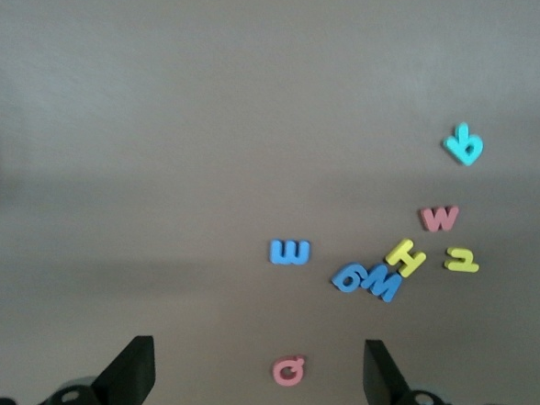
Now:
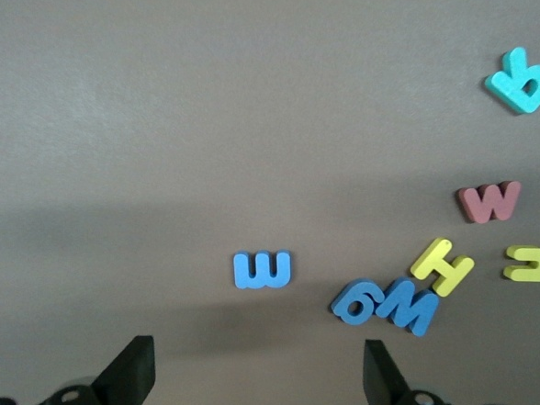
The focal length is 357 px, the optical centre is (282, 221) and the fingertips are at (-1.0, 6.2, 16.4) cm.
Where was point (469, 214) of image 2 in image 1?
[426, 225]
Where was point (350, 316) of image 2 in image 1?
[344, 286]
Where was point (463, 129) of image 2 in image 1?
[426, 169]
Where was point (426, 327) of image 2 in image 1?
[392, 296]
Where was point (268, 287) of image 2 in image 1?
[293, 264]
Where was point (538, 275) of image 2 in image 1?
[465, 267]
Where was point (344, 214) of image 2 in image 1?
[346, 218]
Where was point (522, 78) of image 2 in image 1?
[465, 142]
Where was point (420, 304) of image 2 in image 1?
[389, 281]
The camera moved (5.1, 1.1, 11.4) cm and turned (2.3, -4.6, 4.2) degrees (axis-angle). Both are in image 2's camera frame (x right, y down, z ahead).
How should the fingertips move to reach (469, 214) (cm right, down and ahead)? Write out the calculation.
In image 1: (426, 225)
Lens distortion: small
With the camera's turn undone = (426, 225) rotated by (-2.3, 4.6, -4.2) degrees = (461, 228)
Disparity in y = 228 - 214 = 14 px
Pixels from centre = 228 - 221 = 7 px
Depth = (focal length × move down - pixels from centre × move ahead) / disparity = (357 × 1.1 - 7 × 11.4) / 14 = (392.7 - 79.8) / 14 = 312.9 / 14 = 22.3 cm
Right of the camera ≈ 11.8 cm
Down from the camera ≈ -0.5 cm
From the fingertips = (right, down, depth) - fingertips = (11.8, -0.5, 22.3) - (-1.0, 6.2, 16.4) = (12.8, -6.7, 5.9) cm
Between the fingers? no
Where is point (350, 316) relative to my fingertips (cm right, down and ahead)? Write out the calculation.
In image 1: (344, 286)
Lens distortion: small
With the camera's turn undone = (344, 286) rotated by (-2.3, 4.6, -4.2) degrees = (380, 296)
Disparity in x = 380 - 350 = 30 px
Pixels from centre = 380 - 282 = 98 px
Depth = (focal length × move right - pixels from centre × move ahead) / disparity = (357 × 5.1 - 98 × 11.4) / 30 = (1820.7 - 1117.2) / 30 = 703.5 / 30 = 23.4 cm
Right of the camera = (x - centre x) × depth / focal length = (350 - 282) × 23.4 / 357 = 4.5 cm
Down from the camera = (y - centre y) × depth / focal length = (316 - 221) × 23.4 / 357 = 6.2 cm
From the fingertips = (right, down, depth) - fingertips = (4.5, 6.2, 23.4) - (-1.0, 6.2, 16.4) = (5.5, 0.0, 7.0) cm
Between the fingers? no
